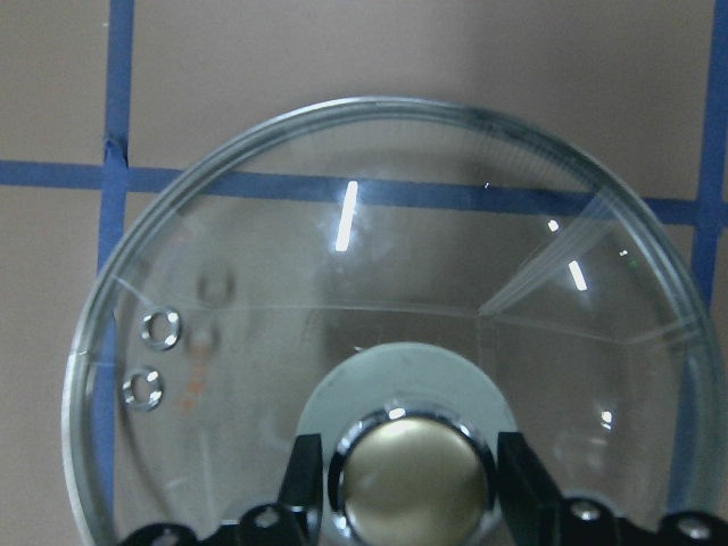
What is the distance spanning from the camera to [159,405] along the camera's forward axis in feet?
0.693

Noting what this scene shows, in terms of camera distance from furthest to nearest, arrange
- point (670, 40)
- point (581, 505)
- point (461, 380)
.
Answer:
1. point (670, 40)
2. point (461, 380)
3. point (581, 505)

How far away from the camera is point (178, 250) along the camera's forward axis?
0.666 feet

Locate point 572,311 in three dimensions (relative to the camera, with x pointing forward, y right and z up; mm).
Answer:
(211, 82, -16)

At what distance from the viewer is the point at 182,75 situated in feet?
0.686

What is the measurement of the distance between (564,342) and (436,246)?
6.5cm

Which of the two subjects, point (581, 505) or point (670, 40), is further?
point (670, 40)

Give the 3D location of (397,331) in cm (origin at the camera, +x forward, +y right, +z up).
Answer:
(21.4, 1.2, -2.4)

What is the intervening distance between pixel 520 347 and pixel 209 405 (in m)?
0.128

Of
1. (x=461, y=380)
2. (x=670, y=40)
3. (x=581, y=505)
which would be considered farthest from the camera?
(x=670, y=40)

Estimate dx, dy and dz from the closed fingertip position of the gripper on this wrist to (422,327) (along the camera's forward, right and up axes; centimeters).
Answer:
(5.3, 1.0, 3.6)

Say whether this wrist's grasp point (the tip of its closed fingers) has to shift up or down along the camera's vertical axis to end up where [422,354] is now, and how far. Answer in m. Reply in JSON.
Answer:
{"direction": "up", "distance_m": 0.033}

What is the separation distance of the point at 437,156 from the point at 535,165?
0.126ft

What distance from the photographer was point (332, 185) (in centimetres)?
21.0

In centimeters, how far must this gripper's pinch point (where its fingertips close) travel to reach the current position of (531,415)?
7.8

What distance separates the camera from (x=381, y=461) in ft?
0.462

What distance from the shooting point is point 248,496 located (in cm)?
21.6

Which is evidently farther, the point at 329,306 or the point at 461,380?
the point at 329,306

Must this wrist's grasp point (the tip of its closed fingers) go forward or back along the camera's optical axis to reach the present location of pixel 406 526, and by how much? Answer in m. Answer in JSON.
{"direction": "back", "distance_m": 0.022}

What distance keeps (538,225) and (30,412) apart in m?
0.223

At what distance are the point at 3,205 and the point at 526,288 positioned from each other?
215mm

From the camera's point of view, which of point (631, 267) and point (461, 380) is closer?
point (461, 380)

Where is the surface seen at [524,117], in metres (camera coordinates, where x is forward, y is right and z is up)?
(0.208, 0.062, 0.061)

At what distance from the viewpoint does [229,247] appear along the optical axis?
0.208 meters

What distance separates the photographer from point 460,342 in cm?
21.4

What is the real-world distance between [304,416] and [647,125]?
17.2 centimetres

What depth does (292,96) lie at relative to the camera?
0.686ft
